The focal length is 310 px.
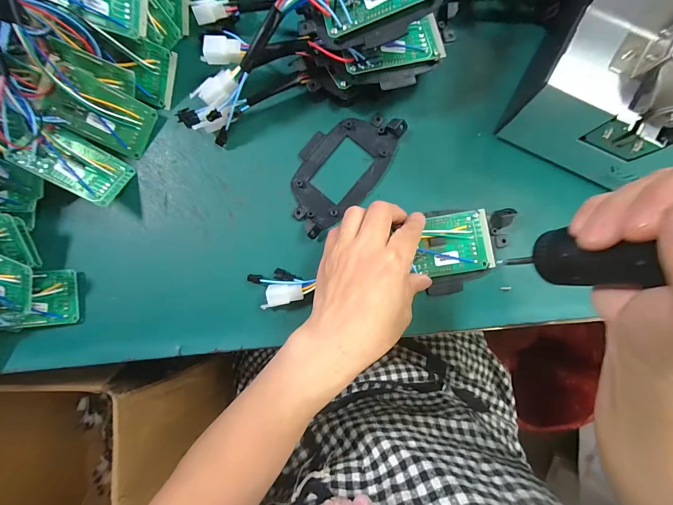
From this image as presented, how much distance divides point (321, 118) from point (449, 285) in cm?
18.8

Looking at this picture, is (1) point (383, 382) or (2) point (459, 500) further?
(1) point (383, 382)

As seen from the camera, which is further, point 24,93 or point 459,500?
point 24,93

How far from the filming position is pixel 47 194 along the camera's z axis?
28.5 centimetres

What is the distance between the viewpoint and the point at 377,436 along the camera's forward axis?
0.864 feet

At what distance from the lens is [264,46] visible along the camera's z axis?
0.241 m

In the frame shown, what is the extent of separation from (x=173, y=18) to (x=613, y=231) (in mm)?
360

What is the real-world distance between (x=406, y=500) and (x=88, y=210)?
1.170 feet

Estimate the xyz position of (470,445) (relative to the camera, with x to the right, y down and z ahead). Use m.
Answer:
(0.118, 0.171, 0.277)

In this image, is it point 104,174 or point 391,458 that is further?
point 104,174

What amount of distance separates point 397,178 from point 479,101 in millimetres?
94

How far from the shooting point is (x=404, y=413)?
30.5 cm

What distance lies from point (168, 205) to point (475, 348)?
42.9 centimetres

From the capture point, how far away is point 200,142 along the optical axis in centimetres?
28.9

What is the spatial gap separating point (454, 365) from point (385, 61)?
1.195 ft

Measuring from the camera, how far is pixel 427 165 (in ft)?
0.915

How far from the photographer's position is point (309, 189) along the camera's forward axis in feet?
0.918

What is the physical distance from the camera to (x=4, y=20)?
0.225m

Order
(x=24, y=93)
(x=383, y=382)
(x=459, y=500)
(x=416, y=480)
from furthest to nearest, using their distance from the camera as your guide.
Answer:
(x=383, y=382), (x=24, y=93), (x=416, y=480), (x=459, y=500)

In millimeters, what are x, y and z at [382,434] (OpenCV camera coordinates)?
(39, 154, 265)

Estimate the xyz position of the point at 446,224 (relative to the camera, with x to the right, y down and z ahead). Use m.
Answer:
(0.092, -0.023, 0.262)

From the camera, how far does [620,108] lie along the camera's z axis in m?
0.189

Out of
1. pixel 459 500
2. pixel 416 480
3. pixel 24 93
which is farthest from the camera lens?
pixel 24 93
